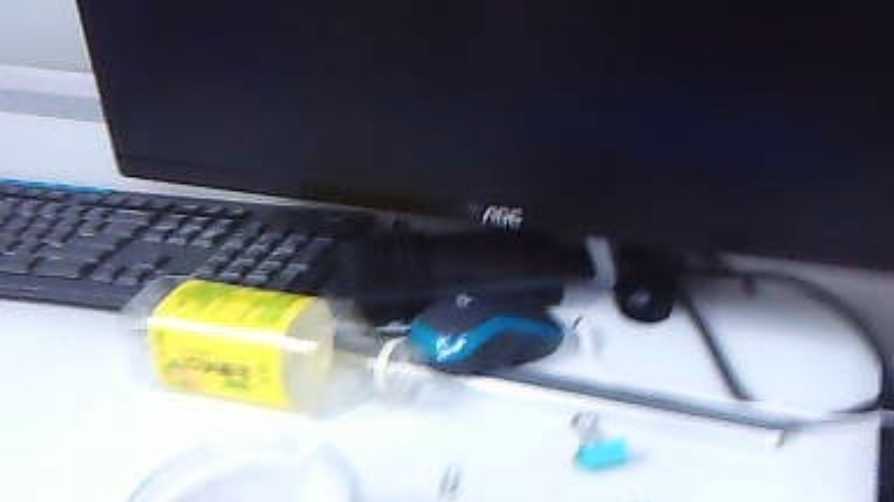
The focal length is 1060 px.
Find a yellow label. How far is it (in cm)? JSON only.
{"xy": [220, 337], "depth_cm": 58.4}
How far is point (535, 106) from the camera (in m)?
0.57
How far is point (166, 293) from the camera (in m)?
0.62
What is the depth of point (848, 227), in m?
0.55
